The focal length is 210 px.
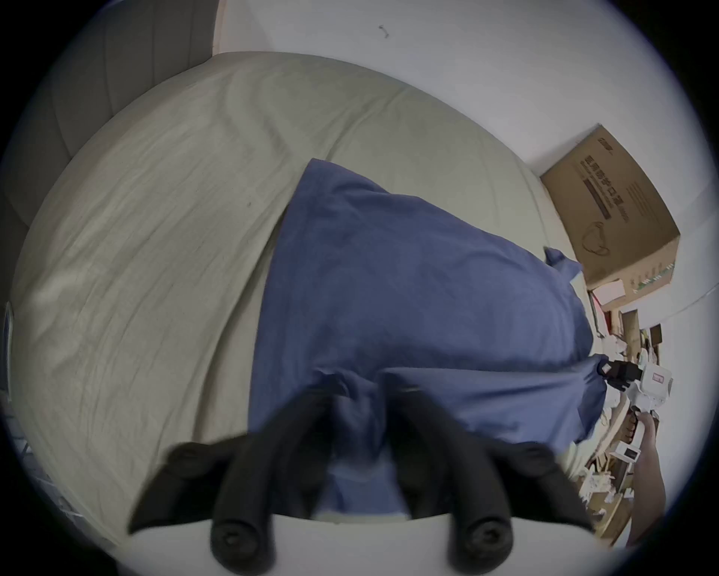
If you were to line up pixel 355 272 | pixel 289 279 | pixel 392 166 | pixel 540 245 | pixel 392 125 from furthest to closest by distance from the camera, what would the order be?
pixel 540 245, pixel 392 125, pixel 392 166, pixel 355 272, pixel 289 279

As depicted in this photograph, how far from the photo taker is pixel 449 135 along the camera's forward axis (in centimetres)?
37.6

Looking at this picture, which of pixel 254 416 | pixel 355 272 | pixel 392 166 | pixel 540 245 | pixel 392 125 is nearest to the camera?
pixel 254 416

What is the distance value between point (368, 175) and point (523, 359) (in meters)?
0.278

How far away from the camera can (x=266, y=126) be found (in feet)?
0.667

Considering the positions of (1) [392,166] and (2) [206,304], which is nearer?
(2) [206,304]

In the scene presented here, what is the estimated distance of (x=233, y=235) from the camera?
14.7 cm

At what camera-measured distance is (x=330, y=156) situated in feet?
0.699

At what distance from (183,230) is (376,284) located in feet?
0.559

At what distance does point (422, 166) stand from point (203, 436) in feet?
1.247

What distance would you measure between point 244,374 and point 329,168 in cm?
20.1

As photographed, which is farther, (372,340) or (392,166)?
(392,166)

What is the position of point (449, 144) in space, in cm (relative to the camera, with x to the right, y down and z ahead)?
(18.4, -29.5, 34.6)

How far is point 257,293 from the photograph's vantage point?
14.0 cm

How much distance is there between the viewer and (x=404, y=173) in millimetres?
244

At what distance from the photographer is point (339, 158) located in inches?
8.48

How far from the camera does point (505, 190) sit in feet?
1.208

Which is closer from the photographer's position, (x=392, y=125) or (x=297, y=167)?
(x=297, y=167)

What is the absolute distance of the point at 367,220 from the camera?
0.638 feet

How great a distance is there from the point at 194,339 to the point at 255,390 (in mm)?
55

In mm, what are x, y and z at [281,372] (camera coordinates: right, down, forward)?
(-51, 55, 126)

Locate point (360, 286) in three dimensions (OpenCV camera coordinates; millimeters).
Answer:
(1, -2, 168)

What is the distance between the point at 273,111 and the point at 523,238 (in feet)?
1.537
